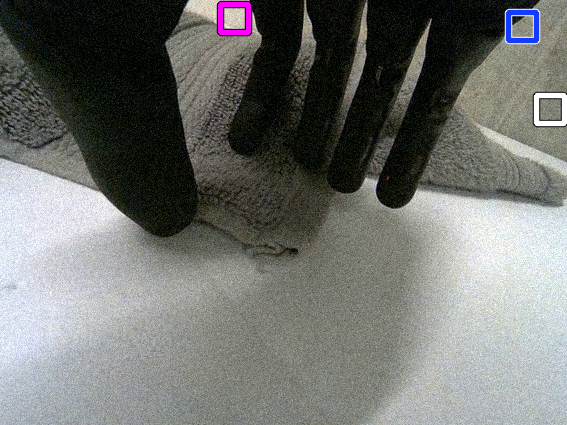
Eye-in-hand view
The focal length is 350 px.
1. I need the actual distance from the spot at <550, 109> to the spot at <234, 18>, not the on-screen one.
0.614 m
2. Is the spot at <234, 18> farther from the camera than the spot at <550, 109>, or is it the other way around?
The spot at <234, 18>
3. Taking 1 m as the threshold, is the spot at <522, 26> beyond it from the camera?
Nope
